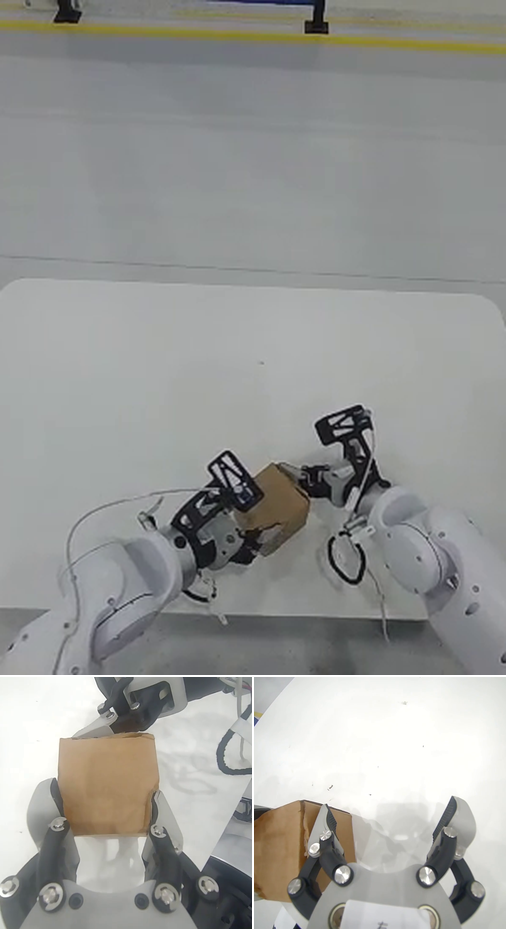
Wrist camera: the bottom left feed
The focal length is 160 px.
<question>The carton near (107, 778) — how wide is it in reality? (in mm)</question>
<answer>roughly 77 millimetres</answer>
